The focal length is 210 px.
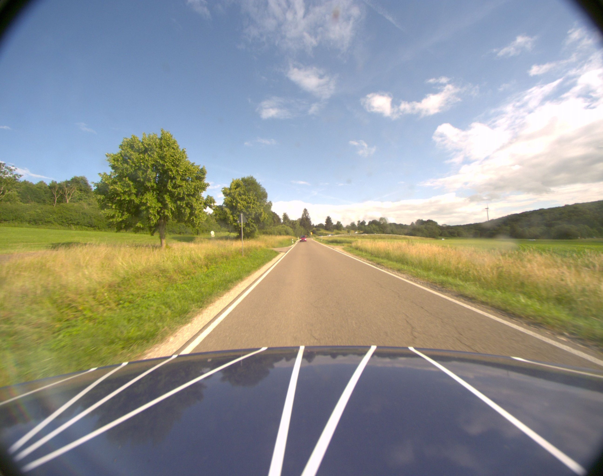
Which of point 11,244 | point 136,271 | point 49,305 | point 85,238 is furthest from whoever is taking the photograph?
point 85,238

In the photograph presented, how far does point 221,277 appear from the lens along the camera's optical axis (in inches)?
354

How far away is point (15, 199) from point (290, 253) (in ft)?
204

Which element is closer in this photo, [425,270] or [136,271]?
[136,271]

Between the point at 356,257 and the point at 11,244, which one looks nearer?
the point at 356,257

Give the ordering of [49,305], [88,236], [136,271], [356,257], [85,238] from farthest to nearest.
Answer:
[88,236] → [85,238] → [356,257] → [136,271] → [49,305]

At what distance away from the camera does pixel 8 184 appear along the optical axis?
4660 cm

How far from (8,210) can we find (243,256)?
52.4 metres

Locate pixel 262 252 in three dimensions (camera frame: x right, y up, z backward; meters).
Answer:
(-3.85, -1.20, -20.46)

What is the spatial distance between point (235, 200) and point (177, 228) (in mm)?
32730

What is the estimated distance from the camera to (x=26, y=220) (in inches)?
1490

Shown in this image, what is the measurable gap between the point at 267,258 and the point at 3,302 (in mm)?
12402

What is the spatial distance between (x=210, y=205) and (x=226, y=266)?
1046 centimetres

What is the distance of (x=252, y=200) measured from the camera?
36.9m

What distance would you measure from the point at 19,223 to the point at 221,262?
5202 cm

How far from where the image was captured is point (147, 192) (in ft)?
55.3

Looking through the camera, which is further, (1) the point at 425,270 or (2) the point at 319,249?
(2) the point at 319,249

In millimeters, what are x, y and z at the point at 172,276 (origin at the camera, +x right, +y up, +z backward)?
(-4623, -1271, -7504)

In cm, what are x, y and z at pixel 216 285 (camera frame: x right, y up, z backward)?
(-291, -151, -710)

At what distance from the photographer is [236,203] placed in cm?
3680

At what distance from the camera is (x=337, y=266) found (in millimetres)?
11315

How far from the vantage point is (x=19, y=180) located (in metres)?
47.3

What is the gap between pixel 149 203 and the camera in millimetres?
15066
